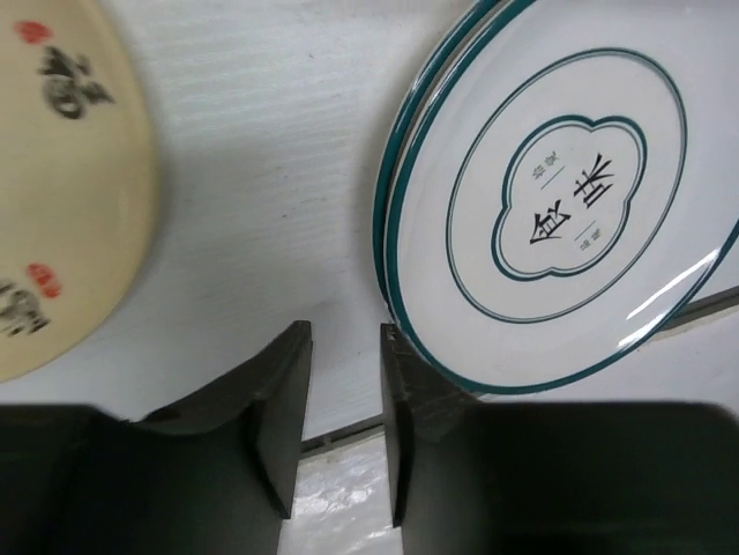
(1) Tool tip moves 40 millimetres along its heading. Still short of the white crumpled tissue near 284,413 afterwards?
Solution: white crumpled tissue not visible
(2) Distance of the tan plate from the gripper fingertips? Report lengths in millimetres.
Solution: 100
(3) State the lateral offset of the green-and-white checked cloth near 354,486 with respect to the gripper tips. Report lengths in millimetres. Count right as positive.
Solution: no green-and-white checked cloth visible
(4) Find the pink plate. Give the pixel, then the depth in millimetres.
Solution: pink plate not visible
